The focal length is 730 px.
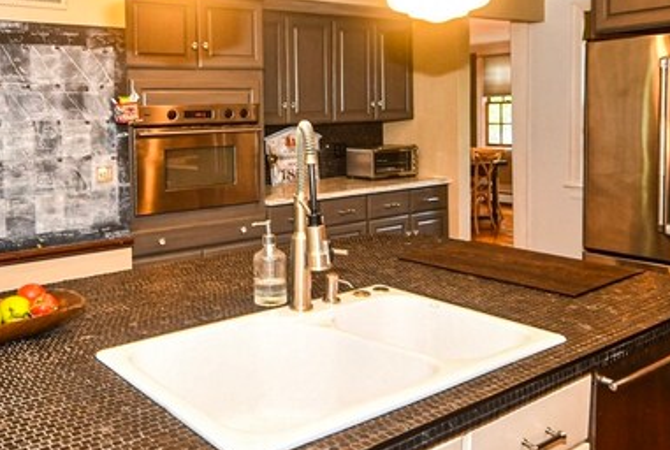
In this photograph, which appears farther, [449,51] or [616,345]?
[449,51]

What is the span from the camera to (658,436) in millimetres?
1805

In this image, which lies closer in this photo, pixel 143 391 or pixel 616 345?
pixel 143 391

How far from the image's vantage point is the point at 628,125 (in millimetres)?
3451

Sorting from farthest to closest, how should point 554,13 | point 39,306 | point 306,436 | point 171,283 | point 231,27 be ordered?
point 554,13, point 231,27, point 171,283, point 39,306, point 306,436

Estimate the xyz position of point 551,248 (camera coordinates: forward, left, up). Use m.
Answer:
(5.31, -1.50, -0.17)

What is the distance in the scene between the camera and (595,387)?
1.57m

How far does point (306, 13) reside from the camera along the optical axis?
15.1ft

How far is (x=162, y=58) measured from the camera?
3.59 meters

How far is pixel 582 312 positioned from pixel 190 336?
0.92m

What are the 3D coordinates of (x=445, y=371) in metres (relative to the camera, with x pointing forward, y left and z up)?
(1.34, -0.20, -0.26)

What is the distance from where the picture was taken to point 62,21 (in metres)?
3.16

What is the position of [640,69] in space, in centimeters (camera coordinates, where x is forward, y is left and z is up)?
(338, -133, 68)

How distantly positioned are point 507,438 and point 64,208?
8.07 feet

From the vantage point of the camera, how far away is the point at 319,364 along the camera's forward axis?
163 cm

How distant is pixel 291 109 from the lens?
460 cm

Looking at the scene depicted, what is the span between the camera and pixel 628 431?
5.58 feet

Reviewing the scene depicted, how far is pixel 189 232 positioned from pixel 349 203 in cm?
122

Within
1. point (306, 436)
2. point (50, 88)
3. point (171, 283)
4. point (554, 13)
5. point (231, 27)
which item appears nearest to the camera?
point (306, 436)

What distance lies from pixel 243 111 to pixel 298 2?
727mm

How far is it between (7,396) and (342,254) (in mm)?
1281

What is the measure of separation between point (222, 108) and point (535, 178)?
99.6 inches
